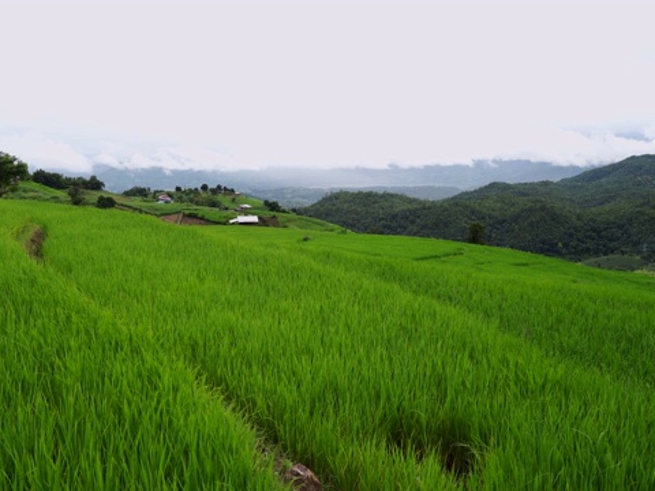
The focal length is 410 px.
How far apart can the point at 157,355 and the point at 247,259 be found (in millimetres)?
5570

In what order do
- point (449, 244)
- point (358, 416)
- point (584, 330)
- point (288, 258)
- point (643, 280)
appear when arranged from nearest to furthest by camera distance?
point (358, 416)
point (584, 330)
point (288, 258)
point (643, 280)
point (449, 244)

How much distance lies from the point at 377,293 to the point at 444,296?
162 centimetres

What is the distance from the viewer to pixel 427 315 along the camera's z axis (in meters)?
4.72

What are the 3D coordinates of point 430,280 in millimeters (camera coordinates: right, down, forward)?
(2017, 700, 8386)

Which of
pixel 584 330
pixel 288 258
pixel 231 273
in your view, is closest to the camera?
pixel 584 330

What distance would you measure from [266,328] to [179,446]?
6.32 ft

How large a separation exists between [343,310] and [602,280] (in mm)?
19379

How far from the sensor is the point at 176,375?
228 cm

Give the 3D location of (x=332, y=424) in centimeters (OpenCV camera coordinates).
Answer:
(2, 93, 213)

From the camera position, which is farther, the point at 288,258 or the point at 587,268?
the point at 587,268

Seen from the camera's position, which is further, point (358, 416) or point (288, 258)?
point (288, 258)

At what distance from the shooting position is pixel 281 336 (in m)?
3.42

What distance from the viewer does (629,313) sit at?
21.0 ft

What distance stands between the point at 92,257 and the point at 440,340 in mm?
5960

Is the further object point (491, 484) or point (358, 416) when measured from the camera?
point (358, 416)

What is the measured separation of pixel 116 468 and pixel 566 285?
1048cm

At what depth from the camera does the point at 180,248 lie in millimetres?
8772

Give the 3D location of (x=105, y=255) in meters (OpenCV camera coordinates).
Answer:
(-3.95, 0.19, 6.88)

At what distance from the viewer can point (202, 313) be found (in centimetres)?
396

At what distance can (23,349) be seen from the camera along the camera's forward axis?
2.51 meters

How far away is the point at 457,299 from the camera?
6727mm

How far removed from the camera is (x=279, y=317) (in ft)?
13.3
